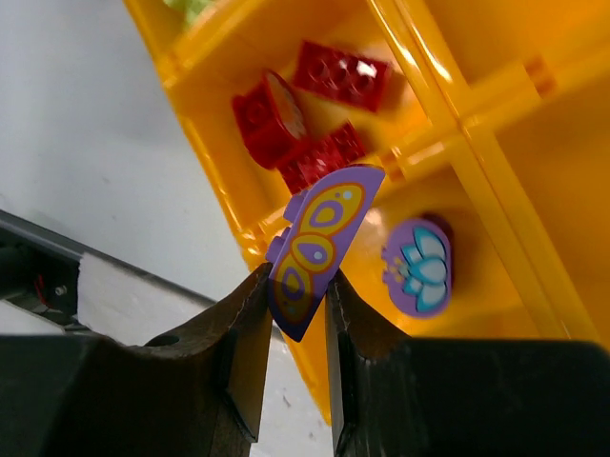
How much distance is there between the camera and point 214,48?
0.707ft

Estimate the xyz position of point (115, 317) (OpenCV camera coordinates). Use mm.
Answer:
(-224, 104, 423)

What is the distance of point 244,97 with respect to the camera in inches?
9.91

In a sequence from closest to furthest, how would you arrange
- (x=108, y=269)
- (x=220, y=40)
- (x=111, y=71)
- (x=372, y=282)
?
(x=220, y=40) < (x=372, y=282) < (x=111, y=71) < (x=108, y=269)

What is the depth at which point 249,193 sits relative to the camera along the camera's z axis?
288mm

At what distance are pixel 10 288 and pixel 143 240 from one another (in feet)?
0.663

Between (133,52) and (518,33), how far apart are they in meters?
0.319

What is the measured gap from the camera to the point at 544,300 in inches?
6.35

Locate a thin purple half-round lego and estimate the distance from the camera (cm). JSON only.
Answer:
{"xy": [319, 243], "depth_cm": 12.1}

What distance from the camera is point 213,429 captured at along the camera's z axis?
0.070 meters

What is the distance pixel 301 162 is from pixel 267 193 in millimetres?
52

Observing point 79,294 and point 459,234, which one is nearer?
point 459,234

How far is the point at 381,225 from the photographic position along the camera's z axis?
0.864 feet

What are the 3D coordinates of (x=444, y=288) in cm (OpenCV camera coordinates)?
(7.9, 3.7, 22.2)

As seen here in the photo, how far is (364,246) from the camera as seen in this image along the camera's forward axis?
0.272 meters

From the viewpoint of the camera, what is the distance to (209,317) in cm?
9.1

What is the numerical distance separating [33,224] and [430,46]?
1.704 feet

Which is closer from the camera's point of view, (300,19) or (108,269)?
(300,19)
